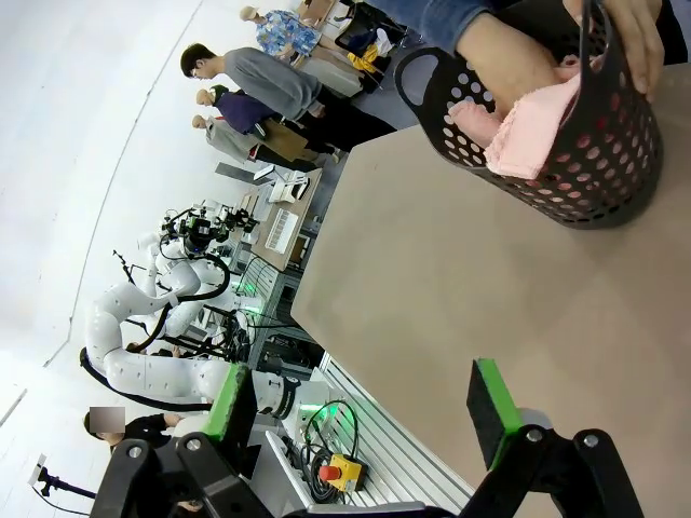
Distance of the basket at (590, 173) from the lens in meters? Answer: 0.28 meters.
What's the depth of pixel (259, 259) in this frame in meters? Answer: 2.62 meters.
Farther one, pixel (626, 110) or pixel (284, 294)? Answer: Pixel (284, 294).
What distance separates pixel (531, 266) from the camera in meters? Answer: 0.48 meters.
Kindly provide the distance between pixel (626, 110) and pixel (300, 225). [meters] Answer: 1.88 meters.
